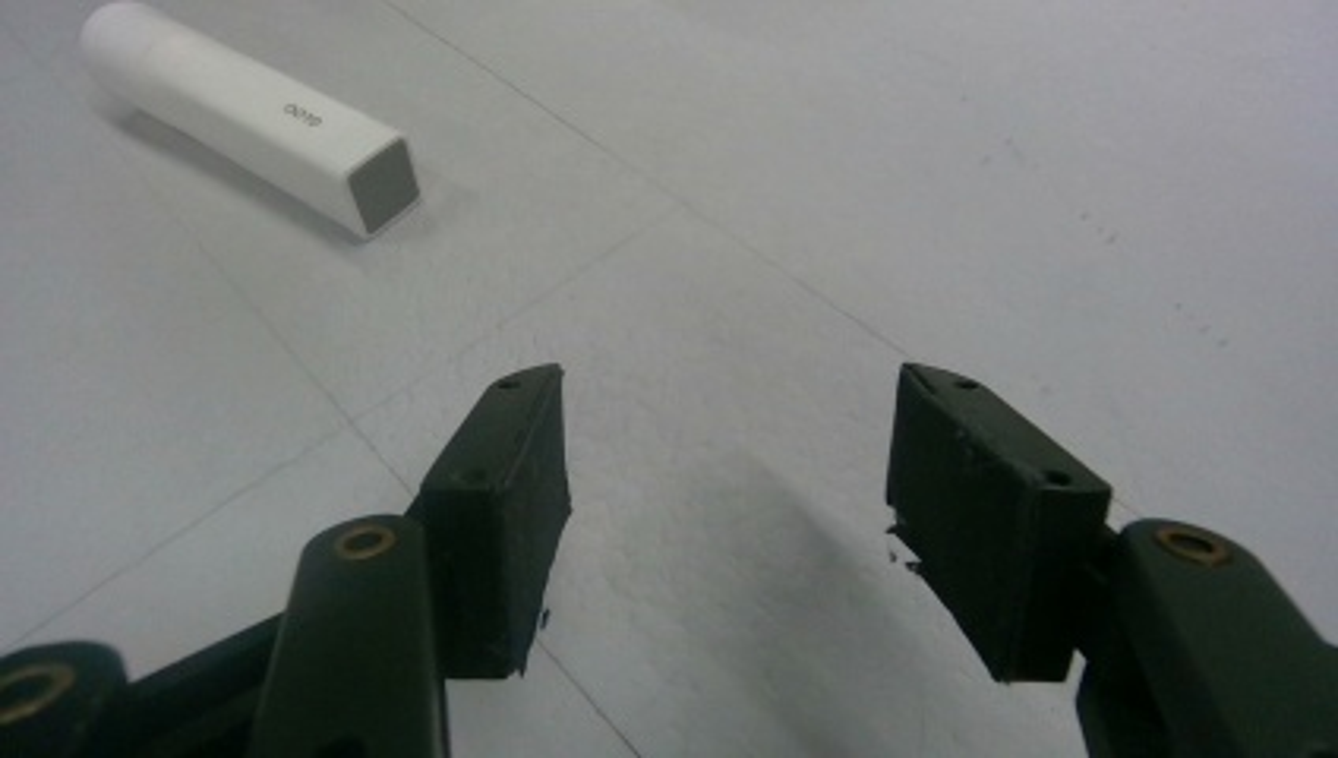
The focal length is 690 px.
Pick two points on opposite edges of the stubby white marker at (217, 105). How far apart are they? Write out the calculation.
Physical size ≈ 9.2 cm
Endpoints: (78, 36), (414, 204)
Size in pixels = √((414 − 78)² + (204 − 36)²) = 376 px
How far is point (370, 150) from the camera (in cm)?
14.7
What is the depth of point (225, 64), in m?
0.159
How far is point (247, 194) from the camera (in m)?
0.166
